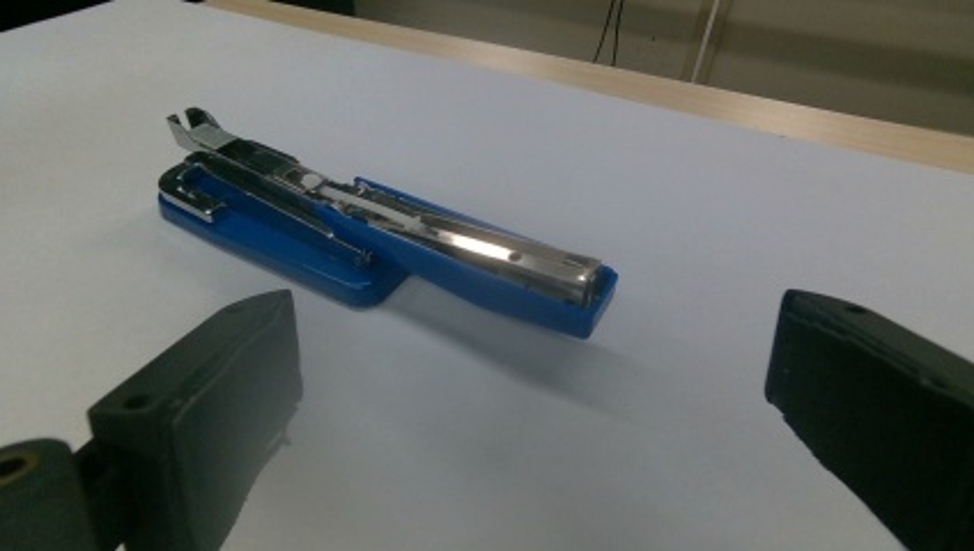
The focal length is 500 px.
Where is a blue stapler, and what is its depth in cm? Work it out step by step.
Location: (345, 235)
Edge pixels: (353, 303), (395, 192)
Span in pixels = √((395 - 353)² + (303 - 192)²) = 119 px
True span ≈ 4.6 cm
Distance = focal length × true span / span in pixels = 500 × 4.6 / 119 = 19.3 cm
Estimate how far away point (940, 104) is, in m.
1.137
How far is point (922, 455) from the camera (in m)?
0.064
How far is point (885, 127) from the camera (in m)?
0.350
